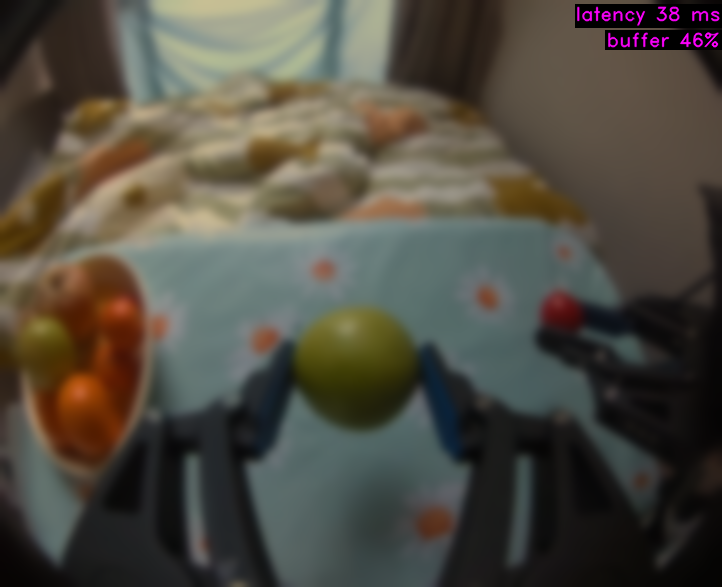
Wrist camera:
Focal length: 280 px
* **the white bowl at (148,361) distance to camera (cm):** 13.7
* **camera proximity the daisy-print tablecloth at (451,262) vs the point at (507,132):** daisy-print tablecloth at (451,262)
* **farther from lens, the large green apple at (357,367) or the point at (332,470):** point at (332,470)
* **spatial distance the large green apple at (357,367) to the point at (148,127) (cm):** 84.1
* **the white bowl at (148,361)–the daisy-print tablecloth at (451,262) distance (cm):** 26.0
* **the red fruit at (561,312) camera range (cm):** 14.1
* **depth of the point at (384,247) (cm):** 25.2
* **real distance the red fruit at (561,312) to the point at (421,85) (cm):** 129.7
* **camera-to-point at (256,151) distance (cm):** 54.4
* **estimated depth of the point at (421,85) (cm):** 105.3
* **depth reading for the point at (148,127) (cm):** 51.5
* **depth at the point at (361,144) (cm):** 62.2
